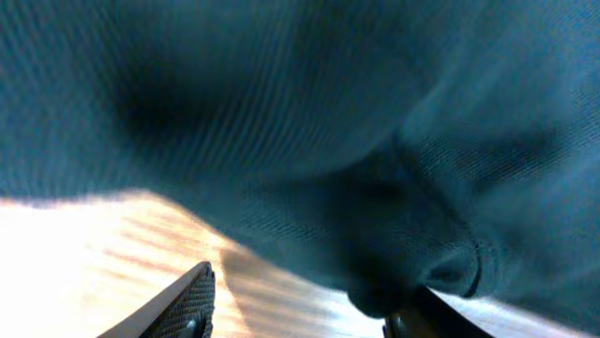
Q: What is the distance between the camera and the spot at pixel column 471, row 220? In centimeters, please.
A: 10.7 cm
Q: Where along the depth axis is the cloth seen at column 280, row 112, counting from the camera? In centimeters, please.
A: 8.7 cm
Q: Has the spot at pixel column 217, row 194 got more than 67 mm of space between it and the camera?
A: yes
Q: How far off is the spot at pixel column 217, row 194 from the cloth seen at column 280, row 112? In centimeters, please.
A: 3.4 cm
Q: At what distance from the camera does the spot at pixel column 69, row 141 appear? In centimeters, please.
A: 8.6 cm
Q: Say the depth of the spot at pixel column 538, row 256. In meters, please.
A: 0.116 m
